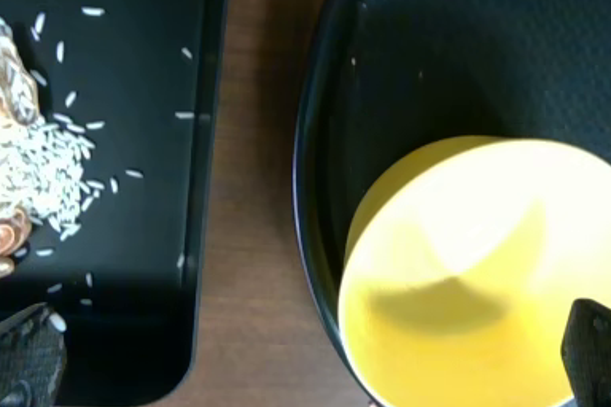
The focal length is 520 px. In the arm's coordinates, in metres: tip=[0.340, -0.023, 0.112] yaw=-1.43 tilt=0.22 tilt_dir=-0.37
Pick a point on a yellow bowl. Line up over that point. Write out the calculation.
Yellow bowl: at (502, 229)
Where the gripper would land: (282, 153)
Gap right in the picture ≈ 0.095 m
Gap up in the picture ≈ -0.035 m
Picture right, in the arm's axes = (cos(yaw), sin(yaw)) = (cos(-1.43), sin(-1.43)) = (0.140, -0.990)
Picture up, in the arm's axes = (-sin(yaw), cos(yaw)) = (0.990, 0.140)
Move = gap right × picture right + gap up × picture up = 0.095 × (0.140, -0.990) + (-0.035) × (0.990, 0.140) = (-0.021, -0.099) m
Target = tip + move = (0.340, -0.023) + (-0.021, -0.099) = (0.319, -0.122) m
Distance to move = √((-0.021)² + (-0.099)²) = 0.101 m
Lined up already (within 0.02 m)? 0.101 ≥ 0.02, so no
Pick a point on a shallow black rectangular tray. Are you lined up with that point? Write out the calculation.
Shallow black rectangular tray: at (137, 83)
Where the gripper would land: (282, 153)
Gap right in the picture ≈ -0.055 m
Gap up in the picture ≈ 0.030 m
Picture right, in the arm's axes = (cos(yaw), sin(yaw)) = (cos(-1.43), sin(-1.43)) = (0.140, -0.990)
Picture up, in the arm's axes = (-sin(yaw), cos(yaw)) = (0.990, 0.140)
Move = gap right × picture right + gap up × picture up = -0.055 × (0.140, -0.990) + 0.030 × (0.990, 0.140) = (0.022, 0.059) m
Target = tip + move = (0.340, -0.023) + (0.022, 0.059) = (0.362, 0.036) m
Distance to move = √(0.022² + 0.059²) = 0.063 m
Lined up (within 0.02 m)? 0.063 ≥ 0.02, so no
